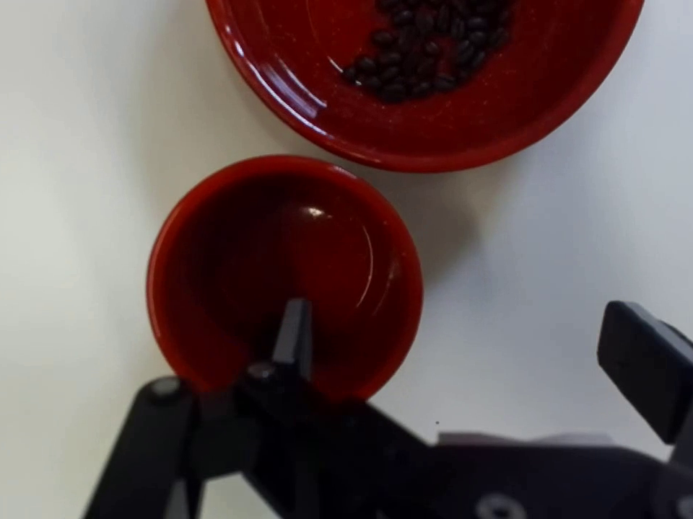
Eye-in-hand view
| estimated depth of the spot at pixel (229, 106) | 0.257 m |
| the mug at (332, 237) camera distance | 0.230 m |
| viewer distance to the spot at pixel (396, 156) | 0.192 m |
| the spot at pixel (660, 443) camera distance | 0.280 m |
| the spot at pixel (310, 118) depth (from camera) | 0.196 m |
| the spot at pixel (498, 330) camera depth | 0.271 m |
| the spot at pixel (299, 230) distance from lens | 0.231 m |
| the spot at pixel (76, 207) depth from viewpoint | 0.265 m |
